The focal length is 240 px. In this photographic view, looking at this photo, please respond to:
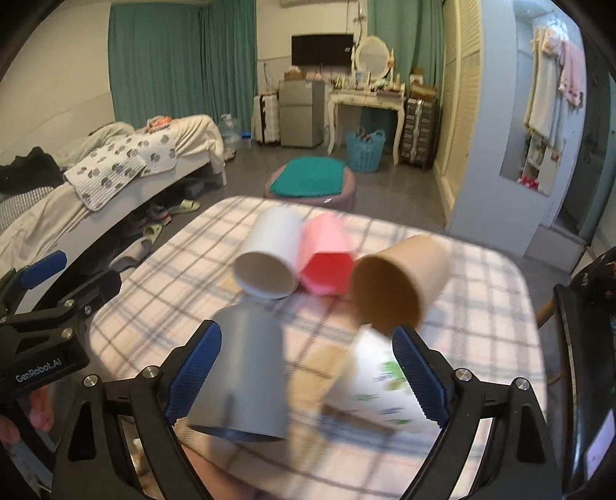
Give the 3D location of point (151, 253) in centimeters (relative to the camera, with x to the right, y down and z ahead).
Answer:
(-88.0, -2.8, 112.9)

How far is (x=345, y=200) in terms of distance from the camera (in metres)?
0.58

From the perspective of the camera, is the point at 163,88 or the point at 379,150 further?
the point at 163,88

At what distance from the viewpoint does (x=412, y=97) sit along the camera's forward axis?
1718 millimetres

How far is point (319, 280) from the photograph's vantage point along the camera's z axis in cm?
25.7

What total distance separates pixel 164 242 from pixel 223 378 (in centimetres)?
134.5

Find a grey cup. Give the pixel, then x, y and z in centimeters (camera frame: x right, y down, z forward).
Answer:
(246,369), at (-4.1, 7.4, 14.3)

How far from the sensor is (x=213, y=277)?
0.30 meters

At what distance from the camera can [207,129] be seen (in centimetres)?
136.8

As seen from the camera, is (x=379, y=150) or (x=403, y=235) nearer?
(x=403, y=235)

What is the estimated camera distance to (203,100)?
9.294 feet

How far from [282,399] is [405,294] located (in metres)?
0.18

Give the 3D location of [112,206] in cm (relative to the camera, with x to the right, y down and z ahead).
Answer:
(-99.9, -26.7, 88.8)

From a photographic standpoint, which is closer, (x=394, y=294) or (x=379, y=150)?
(x=394, y=294)

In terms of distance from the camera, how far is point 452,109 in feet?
4.59

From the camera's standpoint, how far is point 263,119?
2.43 metres

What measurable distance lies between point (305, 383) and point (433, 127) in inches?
96.92

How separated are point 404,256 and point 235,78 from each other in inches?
143.89

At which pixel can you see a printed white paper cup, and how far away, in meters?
(377, 385), 0.134 meters
